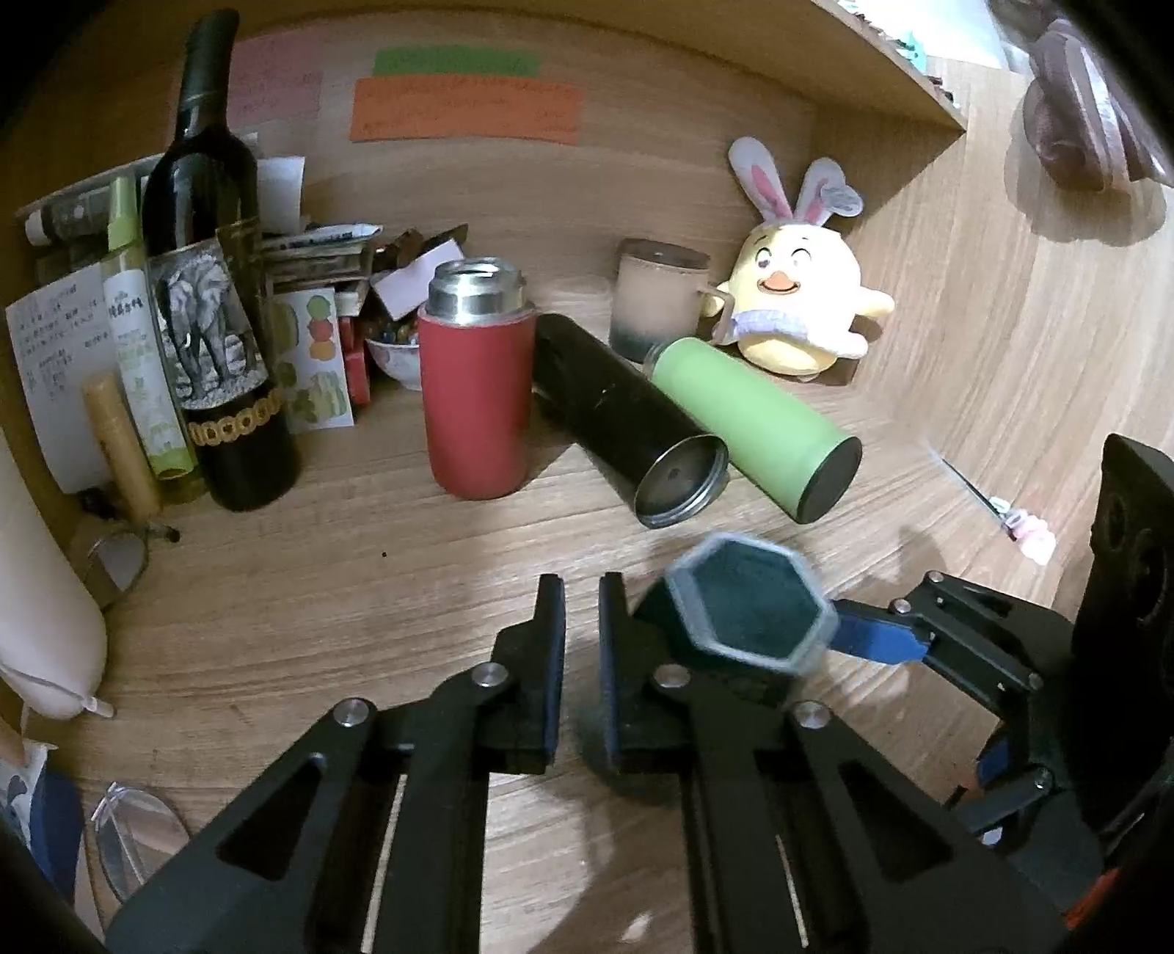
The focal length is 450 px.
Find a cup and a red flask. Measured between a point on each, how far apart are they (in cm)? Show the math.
Cup: pixel (742, 610), depth ≈ 10.4 cm
Red flask: pixel (478, 397), depth ≈ 21.4 cm
Difference in the image plane ≈ 11.7 cm
Depth difference = 21.4 − 10.4 = 11.0 cm
Total distance = √(difference in the image plane² + depth difference²) = √(11.7² + 11.0²) = 16.1 cm
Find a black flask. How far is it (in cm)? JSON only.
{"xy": [624, 419], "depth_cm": 24.5}
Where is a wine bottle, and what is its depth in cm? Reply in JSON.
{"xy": [221, 316], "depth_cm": 15.7}
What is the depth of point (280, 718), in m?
0.134
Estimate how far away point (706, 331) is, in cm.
40.5
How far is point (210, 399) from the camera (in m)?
0.172
